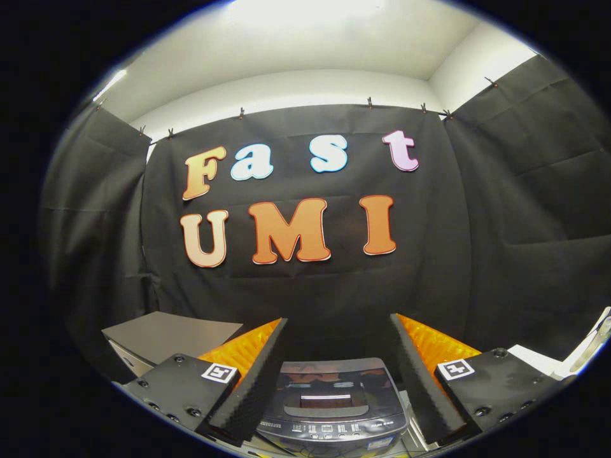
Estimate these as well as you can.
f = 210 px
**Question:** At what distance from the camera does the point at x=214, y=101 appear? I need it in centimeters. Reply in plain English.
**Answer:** Maybe 117.3 centimeters.

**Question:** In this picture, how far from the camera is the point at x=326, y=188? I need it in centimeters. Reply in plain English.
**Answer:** Estimated at 95.5 centimeters.

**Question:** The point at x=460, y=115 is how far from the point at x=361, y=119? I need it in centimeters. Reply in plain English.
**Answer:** About 66.9 centimeters apart.

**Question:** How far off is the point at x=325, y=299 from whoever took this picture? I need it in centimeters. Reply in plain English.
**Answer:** 89.6 centimeters.

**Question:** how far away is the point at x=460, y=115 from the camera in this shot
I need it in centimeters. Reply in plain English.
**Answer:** It's 80.0 centimeters away.

